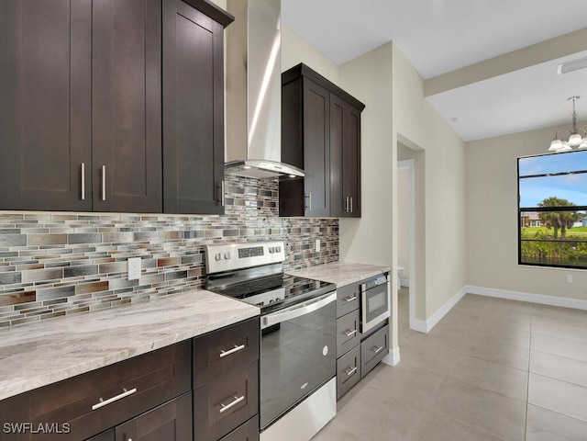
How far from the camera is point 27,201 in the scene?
3.28 ft

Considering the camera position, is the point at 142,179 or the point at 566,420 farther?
the point at 566,420

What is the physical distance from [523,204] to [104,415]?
20.4 feet

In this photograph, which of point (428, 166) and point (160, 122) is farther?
point (428, 166)

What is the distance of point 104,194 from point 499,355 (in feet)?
12.3

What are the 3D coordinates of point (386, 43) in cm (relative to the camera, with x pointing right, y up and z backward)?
(94, 178, -279)

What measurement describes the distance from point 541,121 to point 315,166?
433cm

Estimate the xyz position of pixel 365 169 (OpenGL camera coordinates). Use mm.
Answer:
(765, 541, -2934)

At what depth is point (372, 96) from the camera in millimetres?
2887

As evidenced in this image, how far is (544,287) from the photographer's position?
4.64 meters

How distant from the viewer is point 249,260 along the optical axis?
2082mm

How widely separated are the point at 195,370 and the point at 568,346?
4.00 metres

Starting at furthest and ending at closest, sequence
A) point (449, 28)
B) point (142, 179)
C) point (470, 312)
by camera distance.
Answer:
1. point (470, 312)
2. point (449, 28)
3. point (142, 179)

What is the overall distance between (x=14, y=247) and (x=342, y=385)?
2177 mm

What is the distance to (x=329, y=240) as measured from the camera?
120 inches

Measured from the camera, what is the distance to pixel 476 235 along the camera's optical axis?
5312 mm

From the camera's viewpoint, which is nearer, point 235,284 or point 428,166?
point 235,284

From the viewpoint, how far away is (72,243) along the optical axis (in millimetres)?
1369

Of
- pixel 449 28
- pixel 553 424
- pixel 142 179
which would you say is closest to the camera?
pixel 142 179

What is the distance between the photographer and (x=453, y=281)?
468 cm

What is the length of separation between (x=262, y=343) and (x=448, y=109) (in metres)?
4.07

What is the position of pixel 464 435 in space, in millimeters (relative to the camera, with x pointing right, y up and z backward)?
(1137, -1429, -1834)

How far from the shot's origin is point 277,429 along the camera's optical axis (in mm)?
1581
